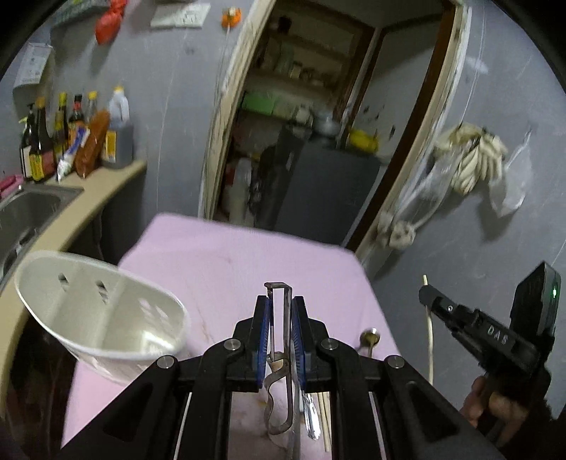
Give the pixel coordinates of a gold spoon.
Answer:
[369, 338]

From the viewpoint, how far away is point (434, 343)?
1.953 ft

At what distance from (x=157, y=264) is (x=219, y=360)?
288mm

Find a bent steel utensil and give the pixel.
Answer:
(287, 318)

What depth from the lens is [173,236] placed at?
36.3cm

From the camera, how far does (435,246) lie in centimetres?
68.7

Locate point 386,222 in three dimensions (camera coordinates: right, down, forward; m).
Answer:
(0.409, -0.093, 0.764)

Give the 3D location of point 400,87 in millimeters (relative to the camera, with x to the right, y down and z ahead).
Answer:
(751, -988, 923)

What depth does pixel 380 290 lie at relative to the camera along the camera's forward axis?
0.972 meters

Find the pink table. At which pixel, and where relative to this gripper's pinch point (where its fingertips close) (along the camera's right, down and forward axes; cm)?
(230, 254), offset (-8.5, -2.1, 23.9)

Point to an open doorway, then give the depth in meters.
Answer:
(318, 124), 1.203 meters

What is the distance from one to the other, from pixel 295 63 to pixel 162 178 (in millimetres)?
1582

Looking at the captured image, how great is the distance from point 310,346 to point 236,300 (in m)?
0.248

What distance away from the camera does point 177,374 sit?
6.4cm

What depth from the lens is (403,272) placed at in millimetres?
845

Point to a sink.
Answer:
[32, 205]

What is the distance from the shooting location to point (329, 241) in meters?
1.395

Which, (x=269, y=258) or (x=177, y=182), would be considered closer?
(x=269, y=258)

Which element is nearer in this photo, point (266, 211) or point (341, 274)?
point (341, 274)

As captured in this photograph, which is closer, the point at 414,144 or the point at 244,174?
the point at 414,144

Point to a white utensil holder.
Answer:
[102,318]

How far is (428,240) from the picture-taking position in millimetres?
728

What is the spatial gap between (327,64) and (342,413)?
2151 mm
